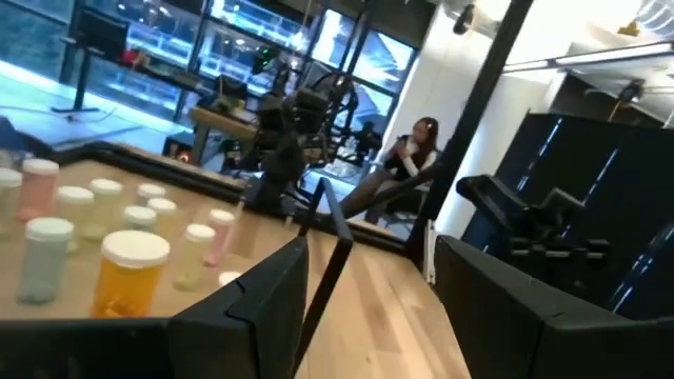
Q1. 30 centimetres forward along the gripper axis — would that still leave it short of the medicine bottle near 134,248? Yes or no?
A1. No.

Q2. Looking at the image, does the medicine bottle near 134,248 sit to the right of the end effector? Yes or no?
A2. No.

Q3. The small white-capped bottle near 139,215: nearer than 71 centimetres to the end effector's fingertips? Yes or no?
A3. Yes.

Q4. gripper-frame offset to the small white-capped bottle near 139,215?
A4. Left 19.7 centimetres / down 7.1 centimetres / forward 19.1 centimetres.

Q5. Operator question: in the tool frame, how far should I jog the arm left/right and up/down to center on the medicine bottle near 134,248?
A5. Left 16.4 centimetres / down 7.0 centimetres.

